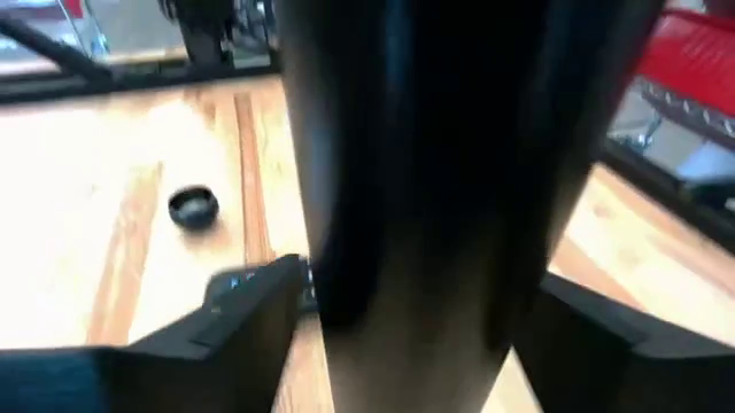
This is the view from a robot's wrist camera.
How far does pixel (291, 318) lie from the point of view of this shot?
9 cm

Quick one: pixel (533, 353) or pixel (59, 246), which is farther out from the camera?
Pixel (59, 246)

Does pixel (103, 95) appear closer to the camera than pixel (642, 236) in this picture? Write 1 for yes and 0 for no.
0

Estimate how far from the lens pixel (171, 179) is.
34 cm

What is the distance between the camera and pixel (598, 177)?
34 cm

